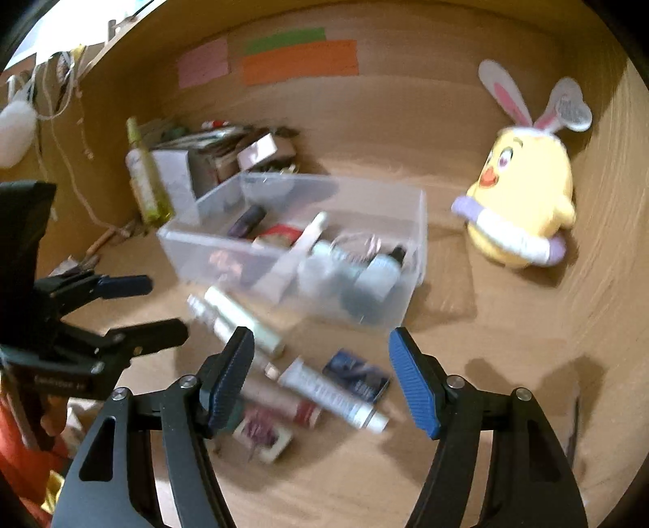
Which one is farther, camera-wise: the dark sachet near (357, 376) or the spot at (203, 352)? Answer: Looks like the spot at (203, 352).
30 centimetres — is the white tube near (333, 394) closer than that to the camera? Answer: Yes
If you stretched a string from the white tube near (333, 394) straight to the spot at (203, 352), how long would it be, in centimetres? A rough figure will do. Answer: Around 12 centimetres.
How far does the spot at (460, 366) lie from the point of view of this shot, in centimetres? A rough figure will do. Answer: It's roughly 18 centimetres from the lens.
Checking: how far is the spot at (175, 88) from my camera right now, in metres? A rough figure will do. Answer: That's 0.38 metres.
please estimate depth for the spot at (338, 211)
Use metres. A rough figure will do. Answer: It's roughly 0.32 metres from the lens.
